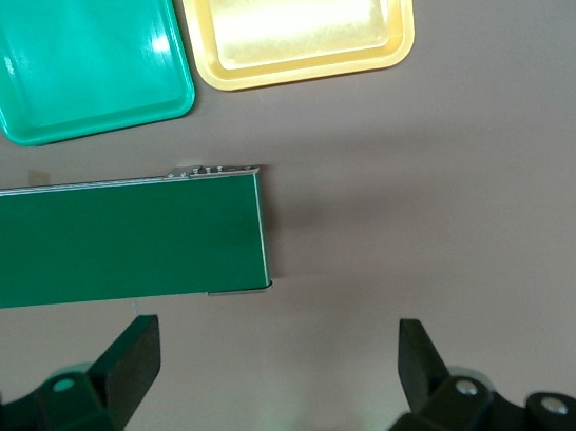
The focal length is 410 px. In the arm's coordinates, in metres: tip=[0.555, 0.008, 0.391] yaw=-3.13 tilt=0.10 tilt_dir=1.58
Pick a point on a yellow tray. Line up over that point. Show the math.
Yellow tray: pixel (296, 0)
Where the gripper would land: (299, 160)
Offset right in the image ≈ 0.000 m
Offset up in the image ≈ 0.201 m
Image right, in the arm's axes = (cos(yaw), sin(yaw)) = (cos(-3.13), sin(-3.13)) = (-1.000, -0.012)
Image up, in the arm's axes = (-sin(yaw), cos(yaw)) = (0.012, -1.000)
Move = offset right * image right + offset up * image up = 0.000 * (-1.000, -0.012) + 0.201 * (0.012, -1.000) = (0.002, -0.201) m
Target = tip + move = (0.555, 0.008) + (0.002, -0.201) = (0.557, -0.193) m
Length of the move = sqrt(0.002^2 + (-0.201)^2) = 0.201 m
Lined up before moving (within 0.02 m)? 0.201 >= 0.02, so no
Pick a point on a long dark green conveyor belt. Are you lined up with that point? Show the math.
Long dark green conveyor belt: pixel (118, 240)
Where the gripper would land: (299, 160)
Offset right in the image ≈ -0.223 m
Offset up in the image ≈ -0.085 m
Image right, in the arm's axes = (cos(yaw), sin(yaw)) = (cos(-3.13), sin(-3.13)) = (-1.000, -0.012)
Image up, in the arm's axes = (-sin(yaw), cos(yaw)) = (0.012, -1.000)
Move = offset right * image right + offset up * image up = -0.223 * (-1.000, -0.012) + (-0.085) * (0.012, -1.000) = (0.222, 0.088) m
Target = tip + move = (0.555, 0.008) + (0.222, 0.088) = (0.777, 0.096) m
Length of the move = sqrt(0.222^2 + 0.088^2) = 0.239 m
Lined up (within 0.02 m)? 0.239 >= 0.02, so no
